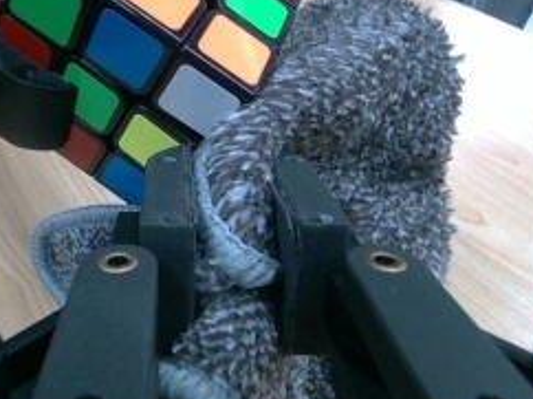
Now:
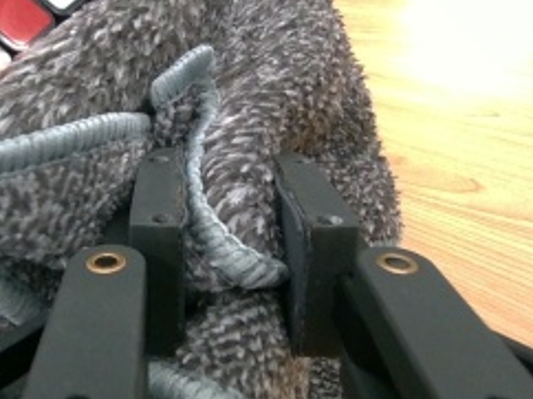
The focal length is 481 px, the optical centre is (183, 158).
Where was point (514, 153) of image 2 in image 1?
[522, 202]
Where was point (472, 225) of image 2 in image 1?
[466, 254]
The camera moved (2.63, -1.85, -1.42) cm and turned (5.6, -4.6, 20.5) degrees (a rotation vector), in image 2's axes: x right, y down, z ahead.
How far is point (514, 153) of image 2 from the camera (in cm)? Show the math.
Same point in image 1: (522, 202)
Lens distortion: small
Without the rotation = (522, 202) rotated by (-5.6, 4.6, -20.5) degrees = (585, 116)
Parallax in x = 585 - 514 = 71 px
Pixels from centre = 585 - 183 = 402 px
Depth = (focal length * move right - pixels from centre * move ahead) / parallax = (481 * 2.63 - 402 * (-1.42)) / 71 = (1265.03 - (-570.84)) / 71 = 1835.87 / 71 = 25.9 cm
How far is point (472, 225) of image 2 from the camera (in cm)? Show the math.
Same point in image 1: (466, 254)
Lens distortion: small
Without the rotation = (466, 254) rotated by (-5.6, 4.6, -20.5) degrees = (551, 189)
Parallax in x = 551 - 472 = 79 px
Pixels from centre = 551 - 183 = 368 px
Depth = (focal length * move right - pixels from centre * move ahead) / parallax = (481 * 2.63 - 368 * (-1.42)) / 79 = (1265.03 - (-522.56)) / 79 = 1787.59 / 79 = 22.6 cm
